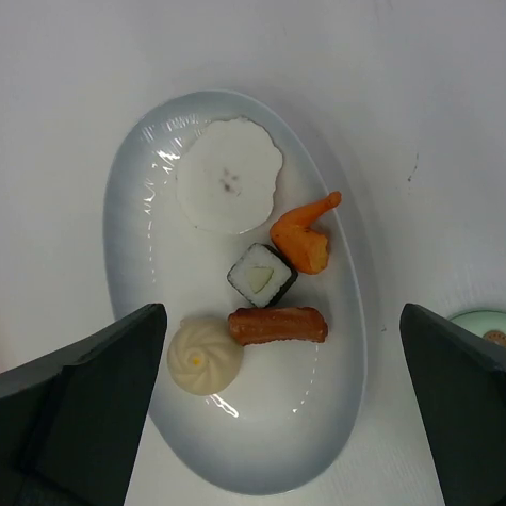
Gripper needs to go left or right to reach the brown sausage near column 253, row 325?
The answer is left.

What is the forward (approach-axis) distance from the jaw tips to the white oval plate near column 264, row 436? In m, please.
About 0.026 metres, forward only.

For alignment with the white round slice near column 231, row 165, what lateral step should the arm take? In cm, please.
My estimate is 4.2 centimetres to the left.

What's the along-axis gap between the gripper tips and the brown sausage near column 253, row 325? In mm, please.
85 millimetres from the fingertips.

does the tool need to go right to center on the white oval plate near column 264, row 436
No.

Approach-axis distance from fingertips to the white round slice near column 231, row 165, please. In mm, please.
Roughly 193 millimetres ahead of the tips.

